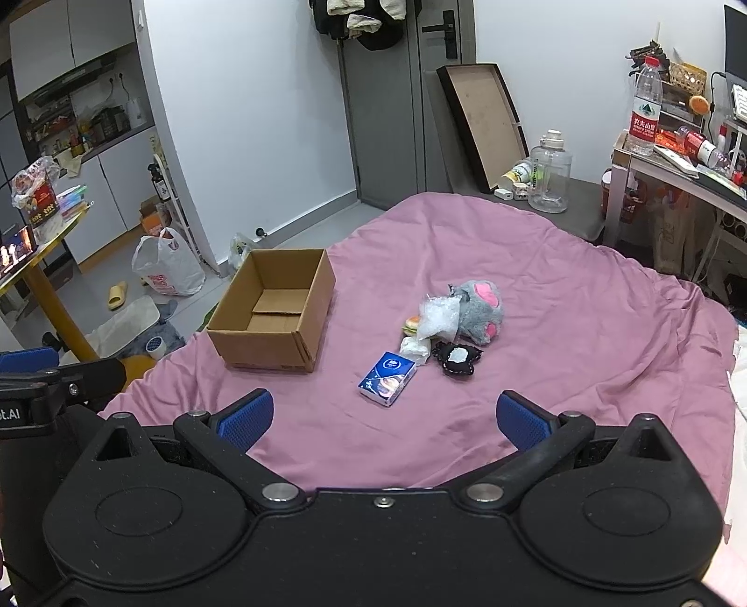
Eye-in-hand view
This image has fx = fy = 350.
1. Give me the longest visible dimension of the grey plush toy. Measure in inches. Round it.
4
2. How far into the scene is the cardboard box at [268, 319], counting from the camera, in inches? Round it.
24
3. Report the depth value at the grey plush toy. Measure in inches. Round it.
19
